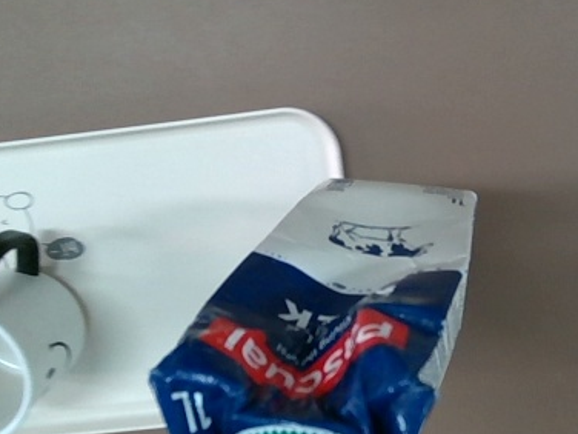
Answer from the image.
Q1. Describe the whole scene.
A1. A blue and white Pascual carton with a cow drawing on it is in the foreground, with its lettering upside down. Behind it is a white tray with rounded corners and some printed designs, and a white mug with a dark handle is partly visible at the left. The surface around them is a plain brownish grey.

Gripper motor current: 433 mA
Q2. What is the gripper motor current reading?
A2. 433 mA

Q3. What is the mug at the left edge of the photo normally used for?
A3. It is normally used for drinking beverages.

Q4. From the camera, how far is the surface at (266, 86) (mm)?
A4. Approximately 399 mm

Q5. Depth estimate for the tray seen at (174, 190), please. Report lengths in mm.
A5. Approximately 421 mm

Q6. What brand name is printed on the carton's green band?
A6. The band is red; it says Pascual.

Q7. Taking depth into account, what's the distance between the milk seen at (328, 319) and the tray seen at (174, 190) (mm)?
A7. Approximately 308 mm

